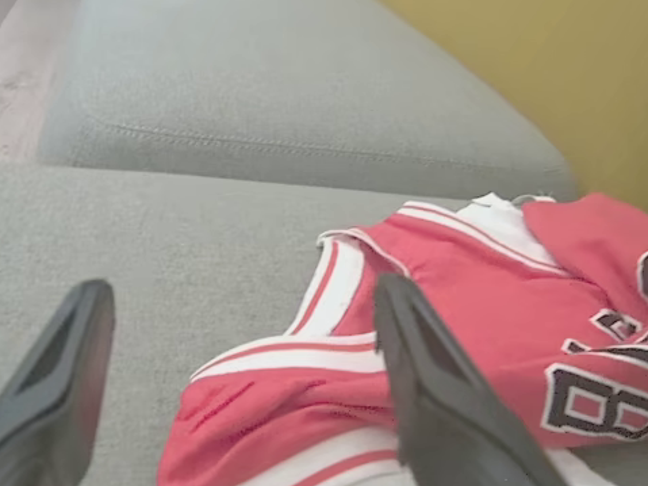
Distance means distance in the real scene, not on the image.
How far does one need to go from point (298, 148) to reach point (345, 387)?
16.35 inches

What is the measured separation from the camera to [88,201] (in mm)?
378

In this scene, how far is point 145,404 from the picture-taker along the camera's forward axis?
0.247 m

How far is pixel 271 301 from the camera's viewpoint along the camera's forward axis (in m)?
0.320

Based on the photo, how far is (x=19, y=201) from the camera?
362 millimetres

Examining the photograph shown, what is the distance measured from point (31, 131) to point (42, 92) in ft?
0.722

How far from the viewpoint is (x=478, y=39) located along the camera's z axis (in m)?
1.040

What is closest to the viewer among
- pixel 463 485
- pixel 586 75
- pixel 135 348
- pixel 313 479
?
pixel 463 485

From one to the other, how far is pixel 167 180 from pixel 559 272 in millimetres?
243

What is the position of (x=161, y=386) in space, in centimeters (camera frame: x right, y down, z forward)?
(-6.4, 5.7, 25.6)

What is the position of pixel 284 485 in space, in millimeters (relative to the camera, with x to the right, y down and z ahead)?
(-13, 82, 222)

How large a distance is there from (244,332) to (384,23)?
0.848 m

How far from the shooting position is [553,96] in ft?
2.797

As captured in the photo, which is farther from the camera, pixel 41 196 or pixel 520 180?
pixel 520 180

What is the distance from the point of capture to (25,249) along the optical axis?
0.316 meters

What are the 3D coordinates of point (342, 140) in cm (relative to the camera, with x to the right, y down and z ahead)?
(1.7, -9.9, 64.6)

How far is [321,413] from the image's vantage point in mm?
233

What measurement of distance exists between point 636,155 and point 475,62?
36.5 centimetres

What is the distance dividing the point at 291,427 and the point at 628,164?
24.88 inches

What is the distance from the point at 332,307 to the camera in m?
0.309

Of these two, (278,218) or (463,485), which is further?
(278,218)

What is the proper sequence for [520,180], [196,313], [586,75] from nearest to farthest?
[196,313] < [520,180] < [586,75]

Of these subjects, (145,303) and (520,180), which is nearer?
(145,303)
